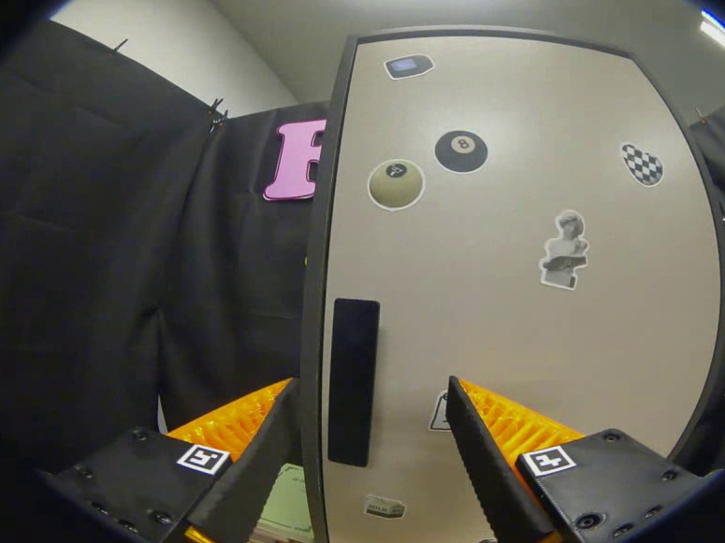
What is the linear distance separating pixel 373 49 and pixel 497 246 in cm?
30.7

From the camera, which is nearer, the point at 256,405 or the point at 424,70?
the point at 256,405

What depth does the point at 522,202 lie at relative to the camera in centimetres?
19.6

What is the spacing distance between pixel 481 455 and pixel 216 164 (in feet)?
3.687

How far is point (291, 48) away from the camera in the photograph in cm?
158.3

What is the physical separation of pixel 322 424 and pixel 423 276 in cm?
15.7

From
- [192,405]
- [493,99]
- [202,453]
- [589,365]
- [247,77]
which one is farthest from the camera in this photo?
[247,77]

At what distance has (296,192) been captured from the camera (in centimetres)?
77.0

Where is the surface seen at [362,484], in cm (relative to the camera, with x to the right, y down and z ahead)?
(-0.3, 21.7, 20.2)

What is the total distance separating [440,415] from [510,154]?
0.239 m

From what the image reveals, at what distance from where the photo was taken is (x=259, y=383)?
706 millimetres

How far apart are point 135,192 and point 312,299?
3.407ft

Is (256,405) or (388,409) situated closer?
(256,405)

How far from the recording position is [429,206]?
22.0 centimetres

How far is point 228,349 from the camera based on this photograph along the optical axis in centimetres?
72.1

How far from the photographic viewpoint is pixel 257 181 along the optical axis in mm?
830

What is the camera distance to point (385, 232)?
229mm

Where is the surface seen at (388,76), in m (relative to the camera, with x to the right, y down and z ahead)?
(0.025, -0.235, 0.251)

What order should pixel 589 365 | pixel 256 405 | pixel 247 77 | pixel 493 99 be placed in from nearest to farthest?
1. pixel 256 405
2. pixel 589 365
3. pixel 493 99
4. pixel 247 77

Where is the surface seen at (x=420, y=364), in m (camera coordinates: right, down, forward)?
(0.042, 0.077, 0.206)

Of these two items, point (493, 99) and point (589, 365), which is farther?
point (493, 99)

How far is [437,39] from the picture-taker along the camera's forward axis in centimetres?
23.8

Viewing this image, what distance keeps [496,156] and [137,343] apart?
1.054 metres
